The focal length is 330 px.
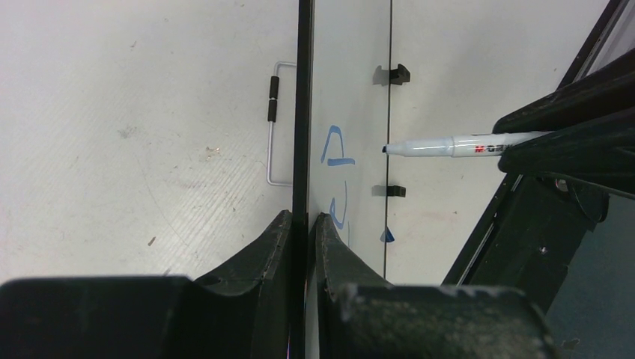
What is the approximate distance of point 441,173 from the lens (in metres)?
0.444

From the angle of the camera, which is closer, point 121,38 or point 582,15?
point 121,38

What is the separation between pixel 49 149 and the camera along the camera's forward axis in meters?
0.357

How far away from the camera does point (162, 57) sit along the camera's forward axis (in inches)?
14.96

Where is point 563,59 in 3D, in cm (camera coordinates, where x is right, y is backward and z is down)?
(37.3, -48.1, -18.7)

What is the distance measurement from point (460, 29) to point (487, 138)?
0.389 meters

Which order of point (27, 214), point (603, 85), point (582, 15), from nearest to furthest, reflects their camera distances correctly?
point (603, 85) → point (27, 214) → point (582, 15)

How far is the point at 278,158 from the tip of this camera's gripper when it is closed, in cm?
26.2

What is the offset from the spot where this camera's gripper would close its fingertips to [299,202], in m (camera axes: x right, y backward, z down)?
(-0.001, 0.022, -0.010)

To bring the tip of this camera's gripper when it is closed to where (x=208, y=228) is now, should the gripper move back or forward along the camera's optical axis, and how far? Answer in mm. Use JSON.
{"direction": "forward", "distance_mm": 238}

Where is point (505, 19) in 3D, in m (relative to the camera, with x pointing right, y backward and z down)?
(0.274, -0.464, -0.238)

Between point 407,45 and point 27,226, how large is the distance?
0.508 m

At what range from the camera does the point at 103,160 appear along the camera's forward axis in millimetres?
368

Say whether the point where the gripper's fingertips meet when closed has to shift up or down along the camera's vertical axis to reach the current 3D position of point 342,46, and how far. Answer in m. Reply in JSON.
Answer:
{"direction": "up", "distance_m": 0.093}

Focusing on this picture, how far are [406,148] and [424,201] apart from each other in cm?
31.0

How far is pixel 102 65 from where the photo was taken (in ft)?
1.208

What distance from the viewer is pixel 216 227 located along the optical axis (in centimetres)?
39.0

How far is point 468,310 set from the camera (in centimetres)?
3.2

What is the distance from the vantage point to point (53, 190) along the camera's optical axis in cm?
35.8

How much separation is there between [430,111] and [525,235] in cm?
22.9

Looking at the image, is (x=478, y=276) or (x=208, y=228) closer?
(x=208, y=228)

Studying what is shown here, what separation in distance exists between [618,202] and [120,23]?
0.739 meters

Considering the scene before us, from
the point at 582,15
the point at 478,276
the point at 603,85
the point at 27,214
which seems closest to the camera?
the point at 603,85

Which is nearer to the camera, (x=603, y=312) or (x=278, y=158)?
(x=278, y=158)

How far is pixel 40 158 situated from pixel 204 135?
17.7 cm

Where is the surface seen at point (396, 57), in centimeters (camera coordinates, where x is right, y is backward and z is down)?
(10.8, -43.3, -17.0)

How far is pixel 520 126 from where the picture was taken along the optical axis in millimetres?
139
